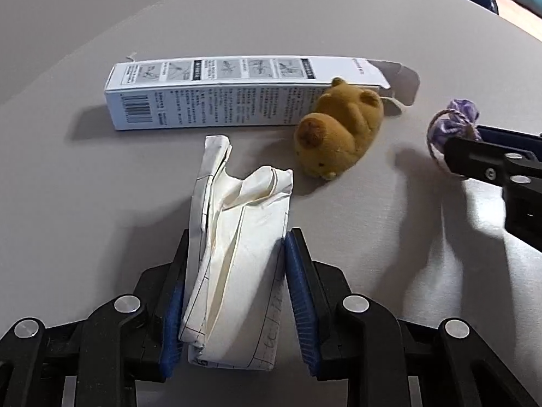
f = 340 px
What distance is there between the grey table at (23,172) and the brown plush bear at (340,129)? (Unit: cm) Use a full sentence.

The actual distance between the grey table at (23,172) and the brown plush bear at (340,129) is close to 16.0 cm.

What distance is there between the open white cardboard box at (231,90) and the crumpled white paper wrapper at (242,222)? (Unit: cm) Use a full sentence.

The actual distance between the open white cardboard box at (231,90) and the crumpled white paper wrapper at (242,222) is close to 7.3 cm.

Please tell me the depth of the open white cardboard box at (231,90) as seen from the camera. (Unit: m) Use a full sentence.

Measured from the camera, the open white cardboard box at (231,90) is 0.158 m away.

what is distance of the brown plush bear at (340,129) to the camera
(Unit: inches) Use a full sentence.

Relative to the camera, the brown plush bear at (340,129) sits at a depth of 5.3 in.

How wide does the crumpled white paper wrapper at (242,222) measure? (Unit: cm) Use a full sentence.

The real width of the crumpled white paper wrapper at (242,222) is roughly 3.1 cm.

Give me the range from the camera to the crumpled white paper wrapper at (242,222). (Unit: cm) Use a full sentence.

Seen from the camera, the crumpled white paper wrapper at (242,222) lies at a depth of 10.9 cm.

